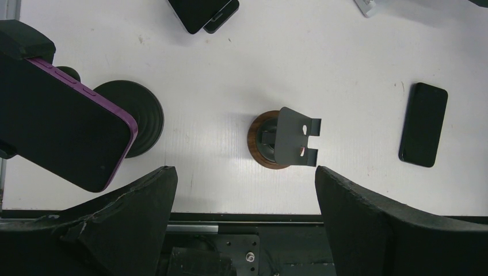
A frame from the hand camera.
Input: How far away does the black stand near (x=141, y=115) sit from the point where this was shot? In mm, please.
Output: 355 millimeters
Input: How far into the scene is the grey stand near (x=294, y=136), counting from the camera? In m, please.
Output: 0.314 meters
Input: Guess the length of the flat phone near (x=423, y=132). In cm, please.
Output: 14.8 centimeters
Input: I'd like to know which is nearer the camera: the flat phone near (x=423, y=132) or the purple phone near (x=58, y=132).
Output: the purple phone
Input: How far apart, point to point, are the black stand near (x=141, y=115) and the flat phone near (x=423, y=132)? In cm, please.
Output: 48.0 centimeters
